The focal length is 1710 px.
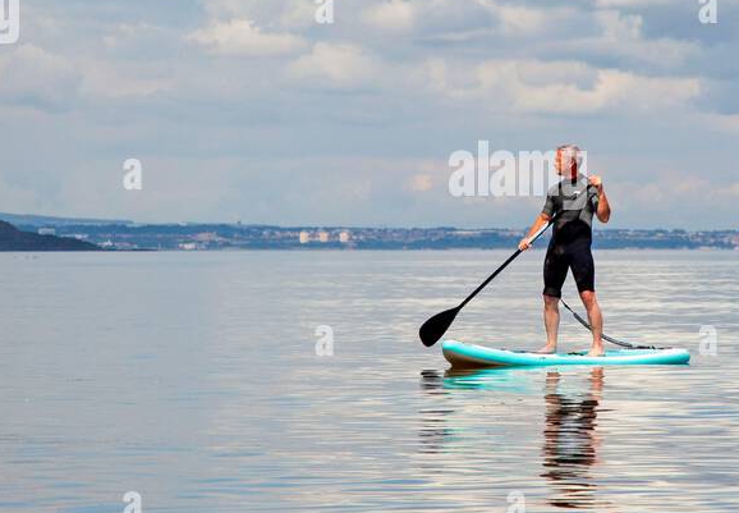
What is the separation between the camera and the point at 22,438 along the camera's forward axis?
24820mm

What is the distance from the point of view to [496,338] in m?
48.9

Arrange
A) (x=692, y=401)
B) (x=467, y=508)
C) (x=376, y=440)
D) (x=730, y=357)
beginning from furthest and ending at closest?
1. (x=730, y=357)
2. (x=692, y=401)
3. (x=376, y=440)
4. (x=467, y=508)

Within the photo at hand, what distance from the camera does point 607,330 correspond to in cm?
5433

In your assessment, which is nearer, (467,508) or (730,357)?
(467,508)

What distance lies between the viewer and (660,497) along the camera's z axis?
682 inches

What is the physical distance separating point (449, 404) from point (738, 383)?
7128mm

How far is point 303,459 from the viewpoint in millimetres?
21497

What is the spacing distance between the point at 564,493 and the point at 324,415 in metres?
10.1

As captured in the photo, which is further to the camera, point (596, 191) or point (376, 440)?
point (596, 191)

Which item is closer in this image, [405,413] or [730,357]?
[405,413]

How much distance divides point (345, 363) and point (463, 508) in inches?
905

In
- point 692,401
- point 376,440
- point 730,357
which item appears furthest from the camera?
point 730,357

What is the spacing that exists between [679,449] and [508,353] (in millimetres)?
11802

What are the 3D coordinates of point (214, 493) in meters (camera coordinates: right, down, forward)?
(-1.67, 2.56, 18.72)

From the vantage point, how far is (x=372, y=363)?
3968 cm

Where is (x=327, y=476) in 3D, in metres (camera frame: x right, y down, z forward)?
(-0.47, 2.53, 19.74)

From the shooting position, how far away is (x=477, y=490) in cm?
1803

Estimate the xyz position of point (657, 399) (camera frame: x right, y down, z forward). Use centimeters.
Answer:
(487, 243, 2858)

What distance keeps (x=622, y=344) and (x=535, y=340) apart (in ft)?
45.1

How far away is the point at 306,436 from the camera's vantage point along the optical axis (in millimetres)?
24217

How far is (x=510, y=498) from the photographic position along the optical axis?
56.4 ft

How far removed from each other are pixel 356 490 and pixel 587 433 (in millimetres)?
5862
